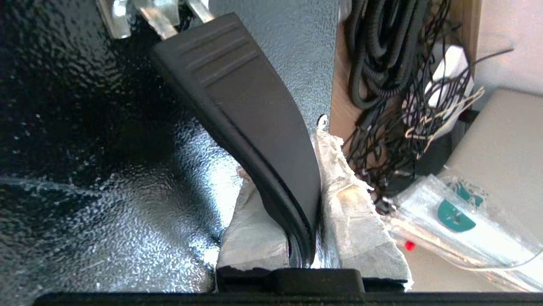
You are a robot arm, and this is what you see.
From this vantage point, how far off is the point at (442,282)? Approx. 75.3 cm.
